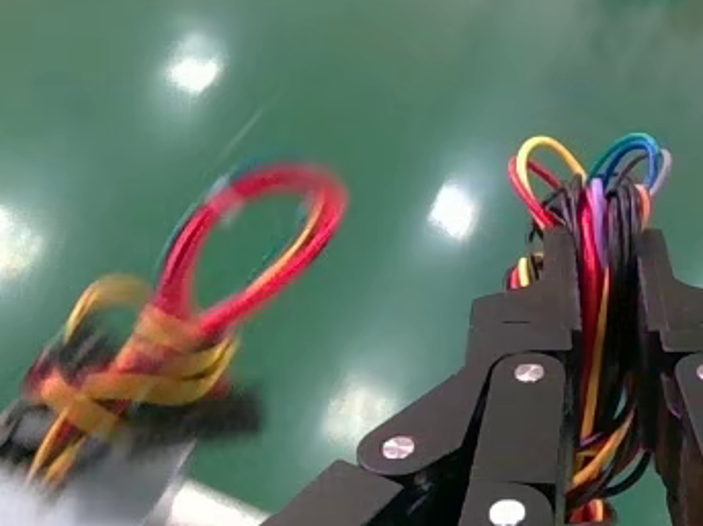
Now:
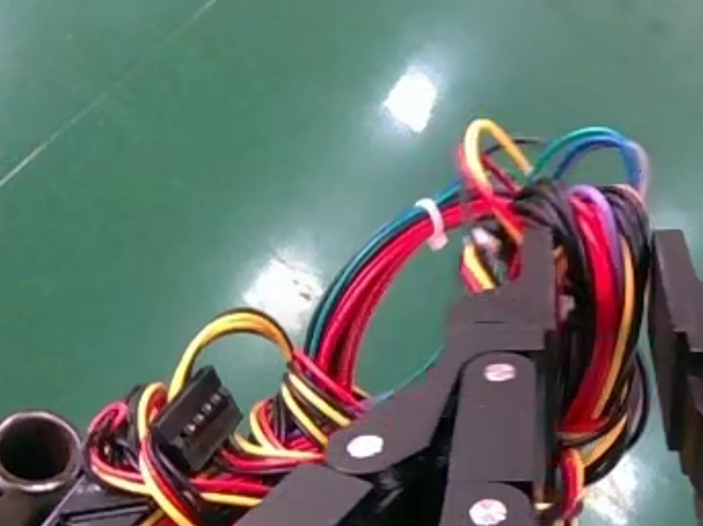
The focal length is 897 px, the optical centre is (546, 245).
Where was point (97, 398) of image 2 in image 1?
hidden
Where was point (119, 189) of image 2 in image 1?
hidden
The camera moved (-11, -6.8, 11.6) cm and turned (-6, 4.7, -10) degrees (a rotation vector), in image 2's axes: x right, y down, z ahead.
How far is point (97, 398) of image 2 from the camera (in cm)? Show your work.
Same point in image 1: hidden, so can't triangulate
Depth by eye ≈ 127.0 cm
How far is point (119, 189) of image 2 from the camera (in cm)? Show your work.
Same point in image 1: hidden, so can't triangulate
Depth by eye ≈ 147.5 cm
